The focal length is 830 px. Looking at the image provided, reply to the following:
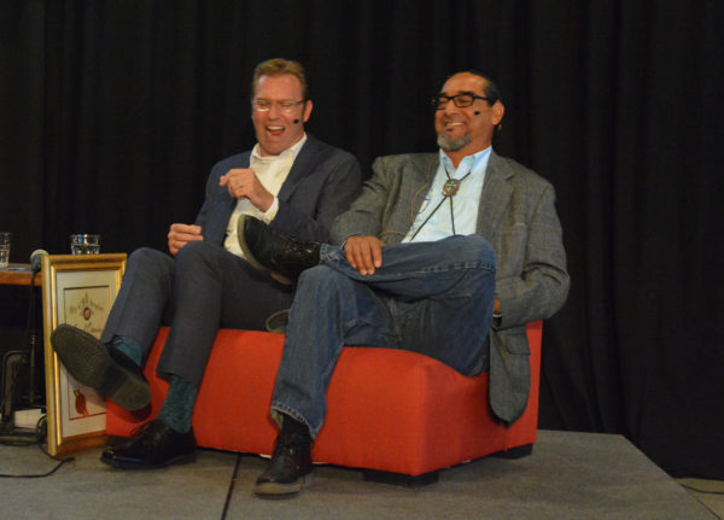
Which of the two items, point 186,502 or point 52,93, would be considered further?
point 52,93

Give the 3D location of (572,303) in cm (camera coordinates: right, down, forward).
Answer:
(80, 17, 315)

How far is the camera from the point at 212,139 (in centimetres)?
355

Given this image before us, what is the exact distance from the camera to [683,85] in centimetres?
301

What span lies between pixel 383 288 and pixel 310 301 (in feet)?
0.78

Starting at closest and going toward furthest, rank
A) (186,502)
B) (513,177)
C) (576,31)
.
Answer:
(186,502), (513,177), (576,31)

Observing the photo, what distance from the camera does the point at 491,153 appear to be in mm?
2797

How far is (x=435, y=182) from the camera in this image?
9.26ft

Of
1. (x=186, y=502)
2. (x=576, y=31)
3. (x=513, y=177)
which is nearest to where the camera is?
(x=186, y=502)

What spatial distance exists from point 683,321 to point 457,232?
0.97 m

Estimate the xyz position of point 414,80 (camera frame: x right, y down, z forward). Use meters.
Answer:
(0.21, -0.72, 3.30)

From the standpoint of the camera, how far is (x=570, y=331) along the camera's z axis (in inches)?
123

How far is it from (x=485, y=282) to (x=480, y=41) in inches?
53.7

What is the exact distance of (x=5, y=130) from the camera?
11.8ft

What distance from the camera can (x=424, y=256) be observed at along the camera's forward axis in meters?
2.21

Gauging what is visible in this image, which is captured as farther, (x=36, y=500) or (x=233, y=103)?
(x=233, y=103)

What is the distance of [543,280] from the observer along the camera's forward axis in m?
2.44

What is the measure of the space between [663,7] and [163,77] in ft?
6.65

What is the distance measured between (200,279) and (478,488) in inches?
38.5

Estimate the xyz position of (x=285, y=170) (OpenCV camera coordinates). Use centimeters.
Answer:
(-27, -32, 296)

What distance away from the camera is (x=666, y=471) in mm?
3014

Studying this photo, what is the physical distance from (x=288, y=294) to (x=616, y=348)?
1.31 metres

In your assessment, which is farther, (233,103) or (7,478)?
(233,103)
